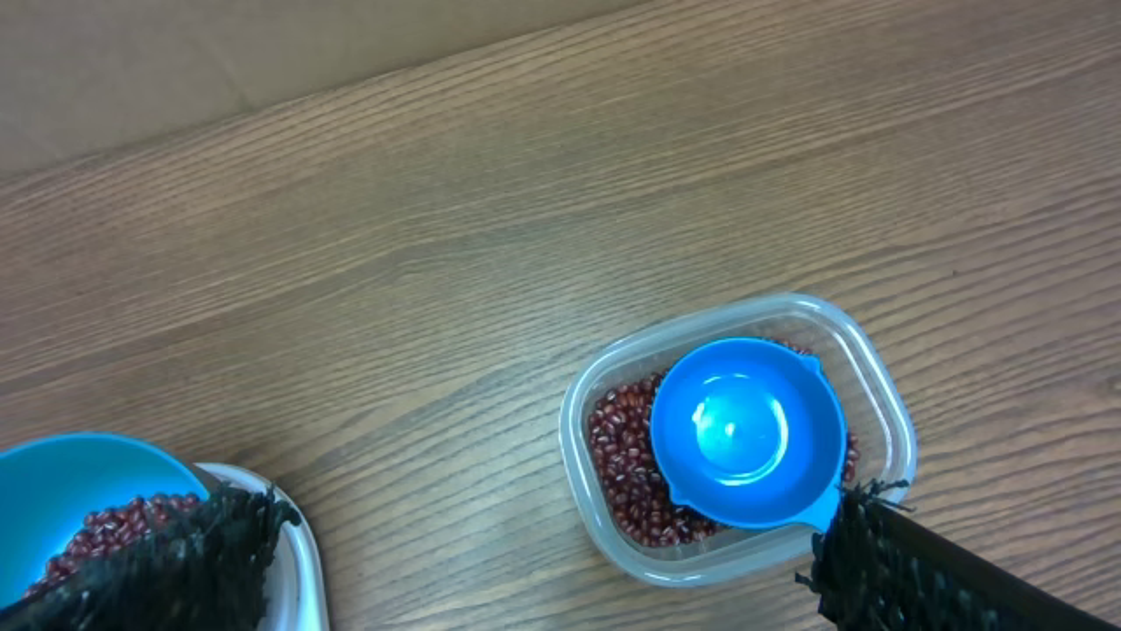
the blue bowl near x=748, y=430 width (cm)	8.7
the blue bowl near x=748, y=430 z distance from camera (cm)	29.0
